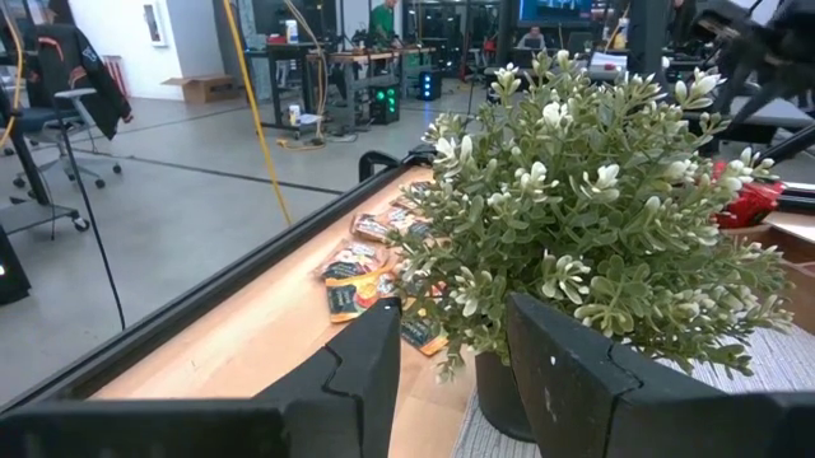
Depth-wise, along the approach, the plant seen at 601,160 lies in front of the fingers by 7.2 cm.
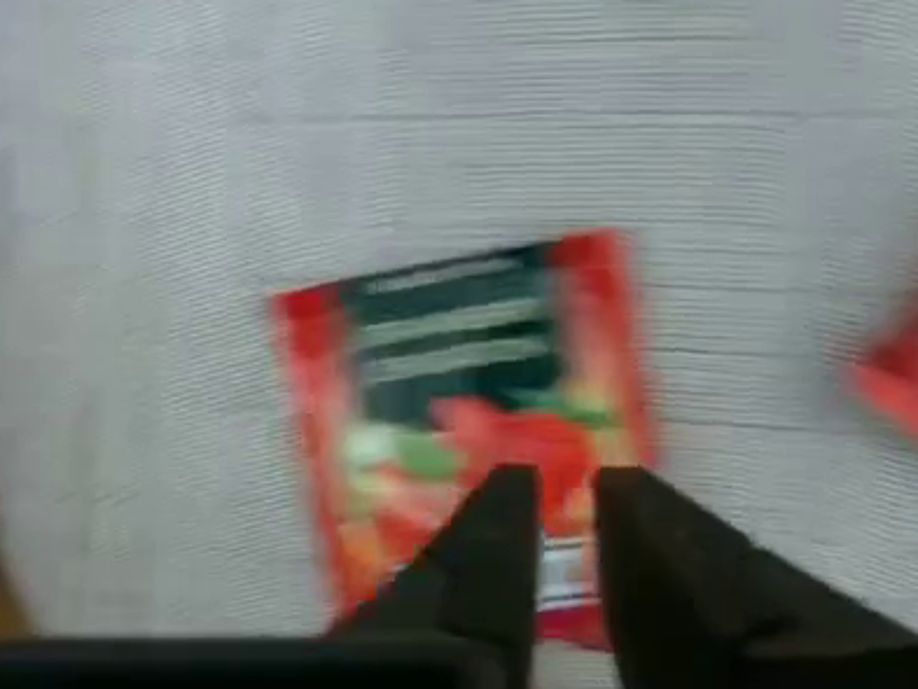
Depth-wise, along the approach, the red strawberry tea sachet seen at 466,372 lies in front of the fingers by 3.7 cm.
